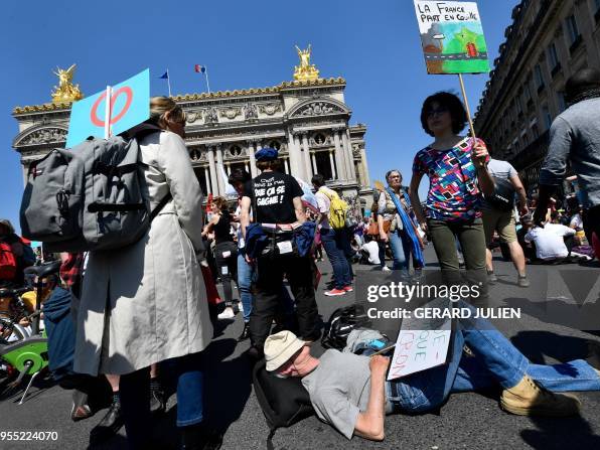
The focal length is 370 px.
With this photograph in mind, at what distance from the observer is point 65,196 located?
5.19 feet

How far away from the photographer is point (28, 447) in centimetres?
243

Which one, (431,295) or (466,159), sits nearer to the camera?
(431,295)

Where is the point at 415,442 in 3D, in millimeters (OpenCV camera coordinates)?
(581, 1097, 1874)

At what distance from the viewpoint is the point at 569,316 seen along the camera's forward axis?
353cm

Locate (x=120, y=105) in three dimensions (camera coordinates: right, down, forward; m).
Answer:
(-1.08, -0.72, 2.22)

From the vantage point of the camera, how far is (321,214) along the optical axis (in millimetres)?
5445

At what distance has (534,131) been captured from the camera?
27.3 metres

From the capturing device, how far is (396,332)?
263 cm

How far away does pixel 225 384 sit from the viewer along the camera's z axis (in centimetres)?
304

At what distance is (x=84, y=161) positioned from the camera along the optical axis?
1.67 meters

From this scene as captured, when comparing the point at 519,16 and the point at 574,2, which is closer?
the point at 574,2

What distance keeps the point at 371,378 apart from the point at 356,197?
3980 centimetres

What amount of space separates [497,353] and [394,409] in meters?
0.65

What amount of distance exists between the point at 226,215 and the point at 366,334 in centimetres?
336

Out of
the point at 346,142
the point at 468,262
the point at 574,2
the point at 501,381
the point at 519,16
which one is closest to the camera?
the point at 501,381

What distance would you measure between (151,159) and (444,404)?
7.08 ft

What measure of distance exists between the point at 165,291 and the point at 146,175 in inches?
24.0

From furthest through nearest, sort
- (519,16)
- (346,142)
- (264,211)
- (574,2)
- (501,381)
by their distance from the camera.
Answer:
(346,142)
(519,16)
(574,2)
(264,211)
(501,381)

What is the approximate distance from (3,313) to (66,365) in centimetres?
233

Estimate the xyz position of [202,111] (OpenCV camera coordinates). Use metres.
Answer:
(-11.48, -13.44, 43.91)

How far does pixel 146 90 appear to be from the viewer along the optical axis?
2.13 m
